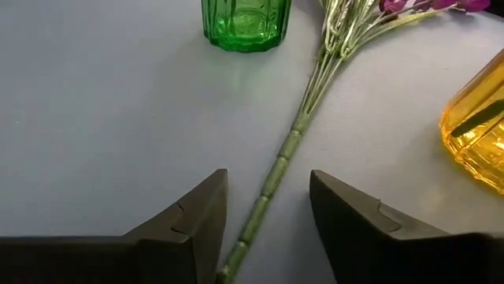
Is 3.9 cm more than the distance from the fingertips to the yellow vase at (478, 136)?
Answer:
no
